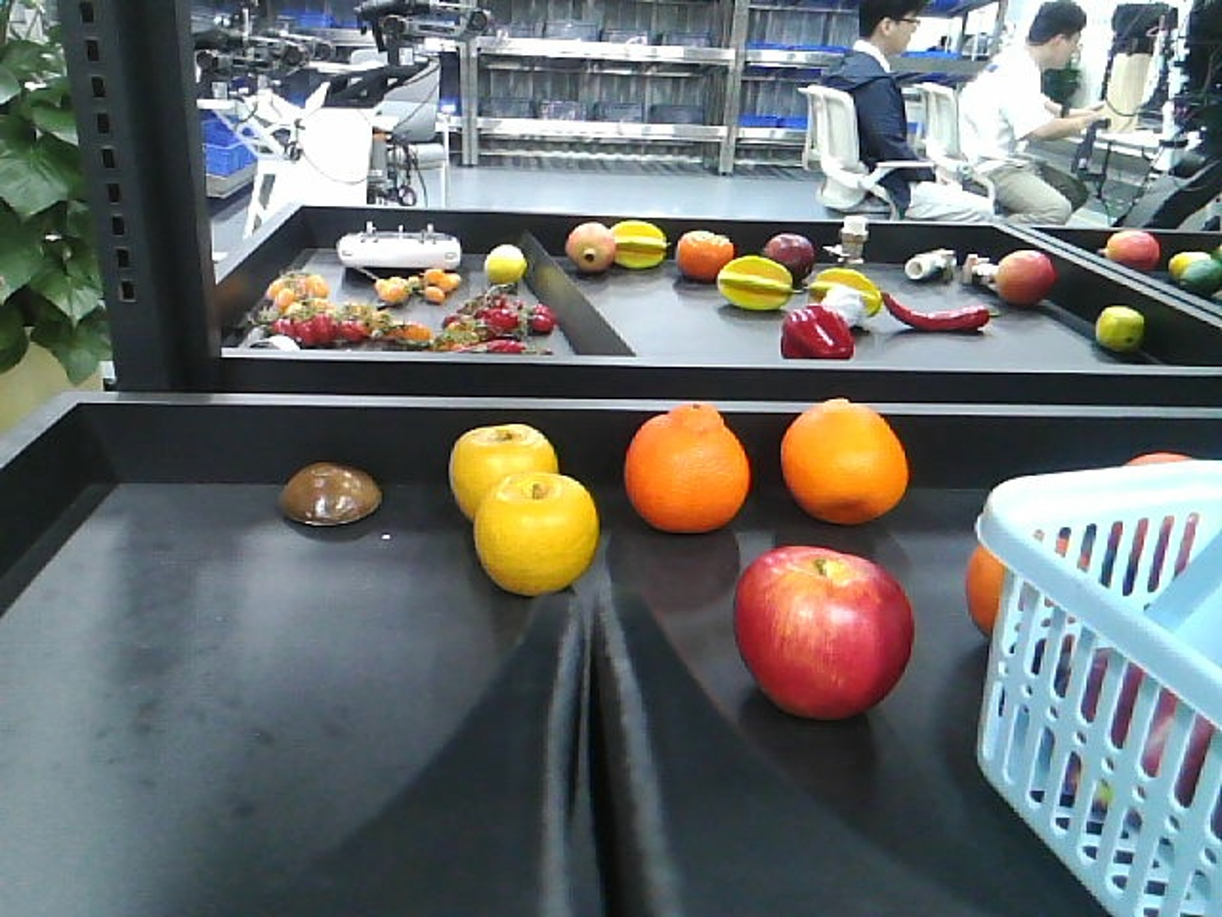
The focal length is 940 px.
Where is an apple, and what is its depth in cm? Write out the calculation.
Position in the image: (821, 612)
Edges: (736, 626), (911, 640)
Size in pixels = sqrt((911 - 736)**2 + (640 - 626)**2) = 176 px
Real size ~ 9.2 cm
Distance = focal length * real size / size in pixels = 940 * 9.2 / 176 = 49.1 cm
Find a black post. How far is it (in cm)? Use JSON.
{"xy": [125, 46], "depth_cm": 67.9}
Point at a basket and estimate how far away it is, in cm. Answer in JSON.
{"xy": [1100, 715], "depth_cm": 39.8}
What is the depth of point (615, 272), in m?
1.476
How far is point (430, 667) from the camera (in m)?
0.549
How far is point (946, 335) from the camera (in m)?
1.242
